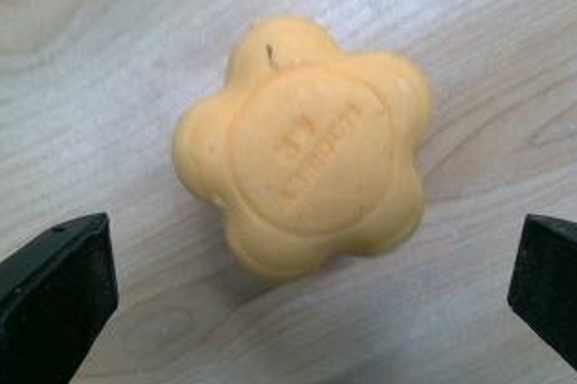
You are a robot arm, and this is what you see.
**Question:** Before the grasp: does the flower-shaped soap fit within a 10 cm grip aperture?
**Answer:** yes

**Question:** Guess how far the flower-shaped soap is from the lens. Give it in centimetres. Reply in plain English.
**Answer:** 9.0 cm.

